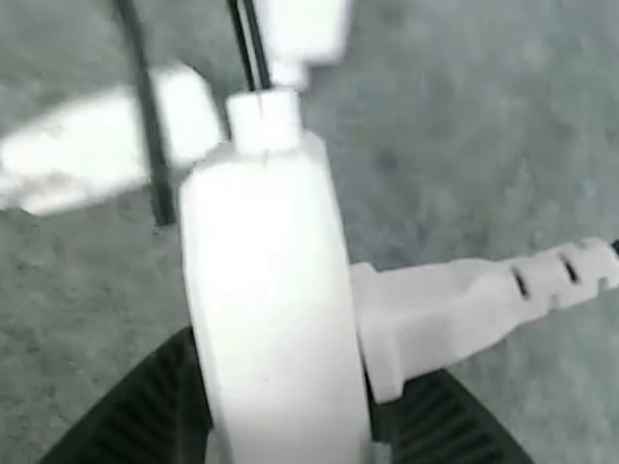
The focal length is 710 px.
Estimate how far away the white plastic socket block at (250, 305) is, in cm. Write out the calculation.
Actual size ≈ 2.5 cm
Edge pixels: (191, 314), (351, 292)
Size in the image = √((351 - 191)² + (314 - 292)²) = 162 px
Distance = focal length × actual size / size in the image = 710 × 2.5 / 162 = 11.0 cm
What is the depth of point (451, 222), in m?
0.236
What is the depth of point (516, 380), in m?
0.265
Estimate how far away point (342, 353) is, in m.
0.109
